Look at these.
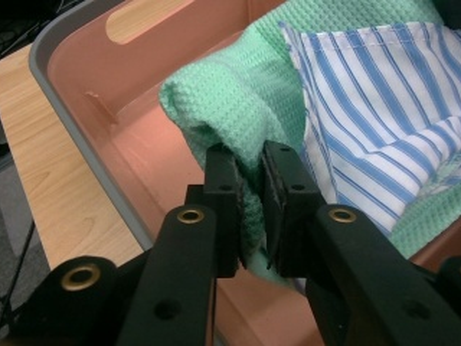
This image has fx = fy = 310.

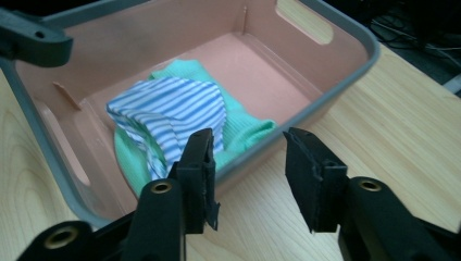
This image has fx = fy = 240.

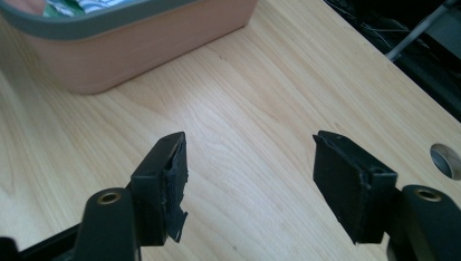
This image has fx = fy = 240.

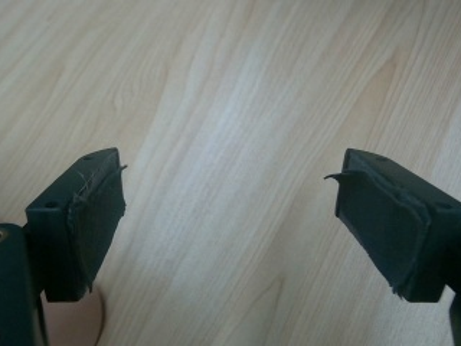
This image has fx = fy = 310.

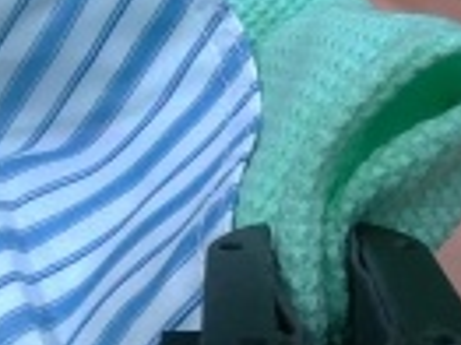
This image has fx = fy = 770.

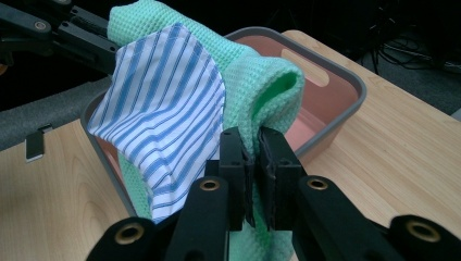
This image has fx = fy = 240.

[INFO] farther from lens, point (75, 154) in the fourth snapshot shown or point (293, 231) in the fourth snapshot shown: Point (75, 154) in the fourth snapshot shown.
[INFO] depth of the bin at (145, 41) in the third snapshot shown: 8.5 inches.
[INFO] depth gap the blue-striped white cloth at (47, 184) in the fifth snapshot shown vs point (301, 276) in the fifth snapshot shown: 1.8 inches.
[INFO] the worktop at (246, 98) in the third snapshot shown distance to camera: 10.8 inches.
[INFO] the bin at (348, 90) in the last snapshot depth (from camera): 10.9 inches.
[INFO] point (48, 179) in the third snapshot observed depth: 7.4 inches.
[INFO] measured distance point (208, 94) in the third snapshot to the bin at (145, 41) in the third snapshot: 3.2 inches.
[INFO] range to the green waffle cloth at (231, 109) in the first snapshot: 3.9 inches.
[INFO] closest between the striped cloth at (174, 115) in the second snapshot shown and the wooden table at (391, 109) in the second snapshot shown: The striped cloth.
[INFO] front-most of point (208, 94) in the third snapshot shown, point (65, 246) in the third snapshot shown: Point (65, 246) in the third snapshot shown.
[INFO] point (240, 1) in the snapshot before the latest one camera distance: 5.4 inches.
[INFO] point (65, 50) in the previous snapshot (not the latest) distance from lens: 5.5 inches.
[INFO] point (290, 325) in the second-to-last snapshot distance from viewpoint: 3.3 inches.
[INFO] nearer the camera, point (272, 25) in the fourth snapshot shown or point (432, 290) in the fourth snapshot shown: Point (432, 290) in the fourth snapshot shown.
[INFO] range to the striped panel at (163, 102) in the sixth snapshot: 5.9 inches.
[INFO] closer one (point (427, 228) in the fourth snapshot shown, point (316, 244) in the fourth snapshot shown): Point (427, 228) in the fourth snapshot shown.
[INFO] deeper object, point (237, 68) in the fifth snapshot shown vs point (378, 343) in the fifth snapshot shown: Point (237, 68) in the fifth snapshot shown.
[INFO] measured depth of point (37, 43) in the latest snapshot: 5.4 inches.
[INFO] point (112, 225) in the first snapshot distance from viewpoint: 8.9 inches.
